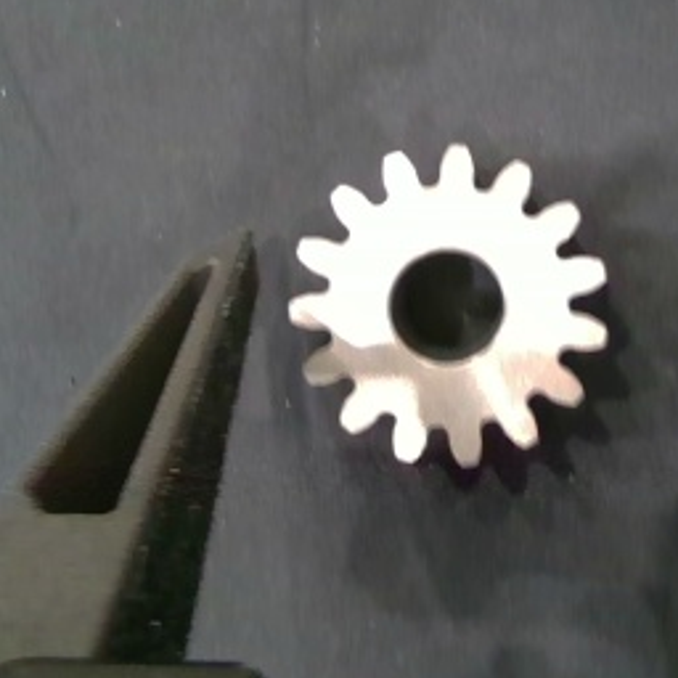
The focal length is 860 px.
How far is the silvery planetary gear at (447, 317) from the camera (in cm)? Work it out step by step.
Physical size ≈ 3.7 cm
Edges: (447, 152), (447, 433)
Apparent size = 433 − 152 = 281 px
Distance from the camera = focal length × physical size ÷ apparent size = 860 × 3.7 ÷ 281 = 11.3 cm
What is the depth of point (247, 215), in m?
0.138
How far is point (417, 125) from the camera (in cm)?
13.6
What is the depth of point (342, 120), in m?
0.136
